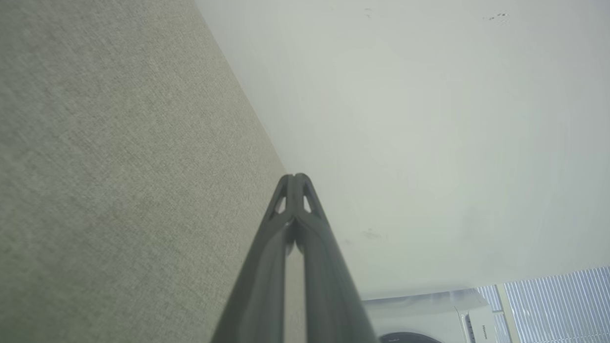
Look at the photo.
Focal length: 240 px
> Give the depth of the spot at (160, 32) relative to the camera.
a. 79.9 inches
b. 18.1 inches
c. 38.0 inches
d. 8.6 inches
d. 8.6 inches
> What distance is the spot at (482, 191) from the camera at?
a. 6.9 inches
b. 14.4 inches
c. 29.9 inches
c. 29.9 inches
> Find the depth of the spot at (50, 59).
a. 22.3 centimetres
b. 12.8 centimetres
b. 12.8 centimetres
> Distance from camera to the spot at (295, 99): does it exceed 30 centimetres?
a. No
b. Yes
b. Yes
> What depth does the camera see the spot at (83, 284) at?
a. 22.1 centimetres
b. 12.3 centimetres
b. 12.3 centimetres
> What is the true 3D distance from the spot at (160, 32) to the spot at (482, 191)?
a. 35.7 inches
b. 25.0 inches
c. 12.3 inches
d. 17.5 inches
a. 35.7 inches
